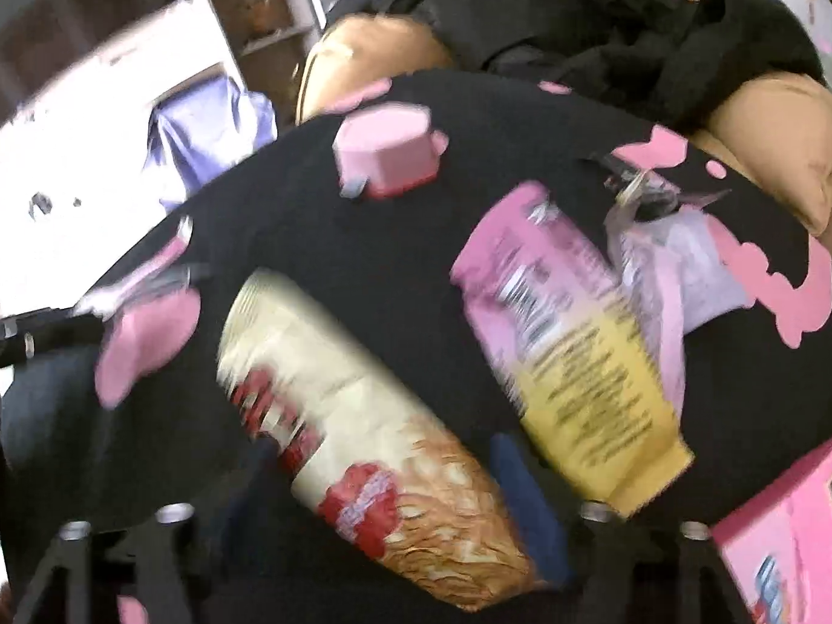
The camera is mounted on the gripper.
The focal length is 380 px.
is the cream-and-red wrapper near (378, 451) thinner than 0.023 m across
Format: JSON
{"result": false}
